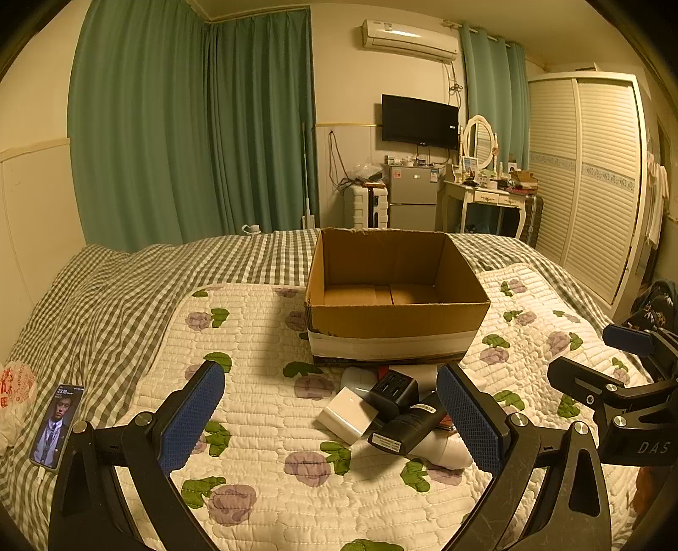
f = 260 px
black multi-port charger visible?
yes

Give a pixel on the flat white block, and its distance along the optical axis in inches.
348,416, 10 in

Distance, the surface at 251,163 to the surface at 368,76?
51 in

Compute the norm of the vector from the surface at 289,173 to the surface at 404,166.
39 in

